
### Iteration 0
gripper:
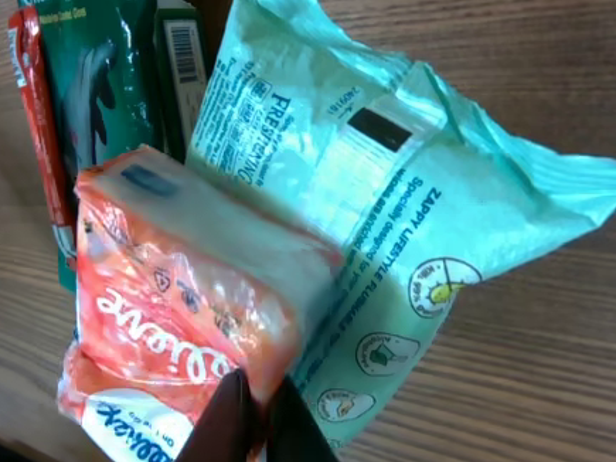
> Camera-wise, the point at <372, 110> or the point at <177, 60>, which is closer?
point at <372, 110>
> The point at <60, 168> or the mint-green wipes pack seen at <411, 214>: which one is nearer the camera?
mint-green wipes pack seen at <411, 214>

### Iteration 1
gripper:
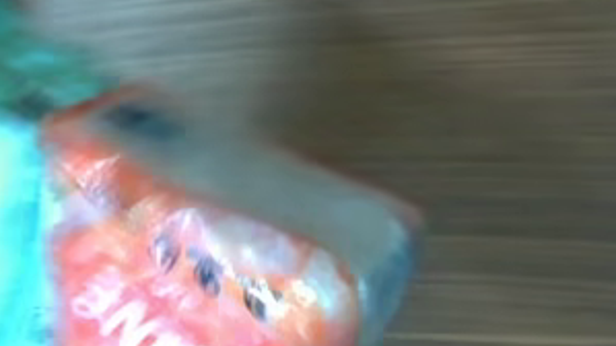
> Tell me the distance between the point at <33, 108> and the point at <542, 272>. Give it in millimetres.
160
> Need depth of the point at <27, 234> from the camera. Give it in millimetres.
124

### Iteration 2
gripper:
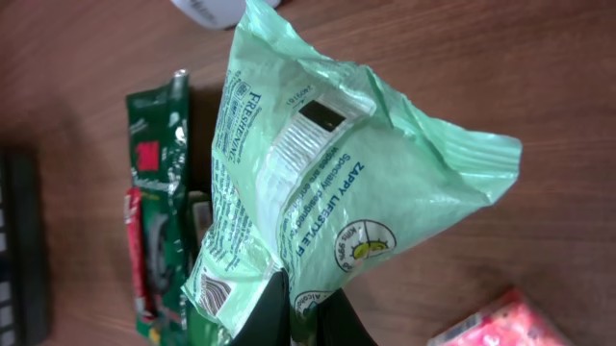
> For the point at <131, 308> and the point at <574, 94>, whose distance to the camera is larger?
point at <131, 308>
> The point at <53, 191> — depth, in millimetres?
477

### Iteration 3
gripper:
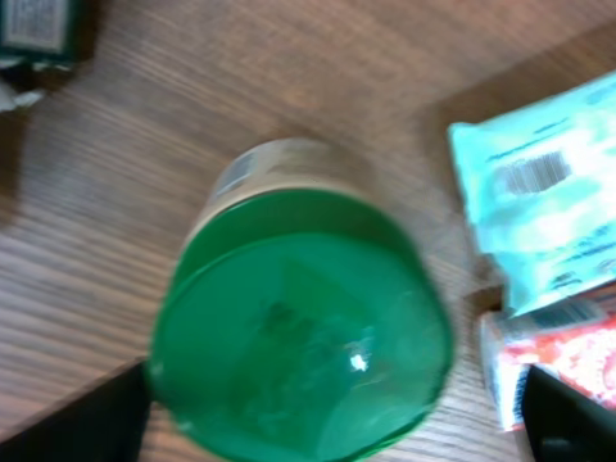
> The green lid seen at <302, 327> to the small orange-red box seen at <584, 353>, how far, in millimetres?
154
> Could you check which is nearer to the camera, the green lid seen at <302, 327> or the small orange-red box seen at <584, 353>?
green lid
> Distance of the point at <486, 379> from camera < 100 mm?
no
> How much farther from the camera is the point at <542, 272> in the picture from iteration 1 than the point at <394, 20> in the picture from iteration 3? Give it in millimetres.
77
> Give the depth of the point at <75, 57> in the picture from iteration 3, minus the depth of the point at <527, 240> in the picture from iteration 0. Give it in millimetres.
58
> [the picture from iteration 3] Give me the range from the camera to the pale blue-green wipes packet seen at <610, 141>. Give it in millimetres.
130
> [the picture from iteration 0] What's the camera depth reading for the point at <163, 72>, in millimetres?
188
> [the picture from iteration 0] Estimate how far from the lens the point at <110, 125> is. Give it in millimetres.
200
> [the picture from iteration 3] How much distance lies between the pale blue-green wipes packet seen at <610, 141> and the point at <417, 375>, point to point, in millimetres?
109
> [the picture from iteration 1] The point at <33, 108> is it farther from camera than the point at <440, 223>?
no
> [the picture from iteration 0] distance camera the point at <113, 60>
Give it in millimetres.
183
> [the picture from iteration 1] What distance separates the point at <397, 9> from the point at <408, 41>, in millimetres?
11
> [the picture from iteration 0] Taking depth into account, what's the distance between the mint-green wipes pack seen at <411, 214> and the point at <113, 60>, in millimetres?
157
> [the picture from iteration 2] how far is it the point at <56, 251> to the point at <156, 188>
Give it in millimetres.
311
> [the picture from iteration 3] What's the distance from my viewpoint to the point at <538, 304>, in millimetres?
154
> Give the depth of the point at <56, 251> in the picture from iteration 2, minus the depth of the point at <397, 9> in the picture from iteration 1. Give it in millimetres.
267
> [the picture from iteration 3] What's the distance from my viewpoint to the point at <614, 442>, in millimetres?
61
